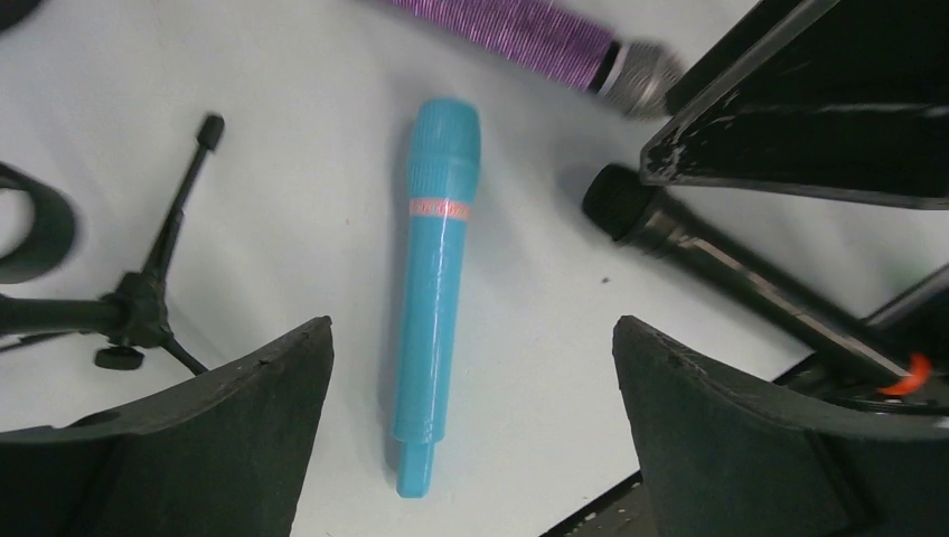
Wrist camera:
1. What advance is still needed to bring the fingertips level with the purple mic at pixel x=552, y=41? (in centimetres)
21.6 cm
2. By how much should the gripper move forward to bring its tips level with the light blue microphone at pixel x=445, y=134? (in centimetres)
15.4 cm
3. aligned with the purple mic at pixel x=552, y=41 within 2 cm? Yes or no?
no
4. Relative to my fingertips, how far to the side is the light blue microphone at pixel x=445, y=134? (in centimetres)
left: 1.6 cm
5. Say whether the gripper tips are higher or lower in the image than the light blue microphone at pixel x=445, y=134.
lower
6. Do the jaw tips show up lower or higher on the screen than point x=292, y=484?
higher
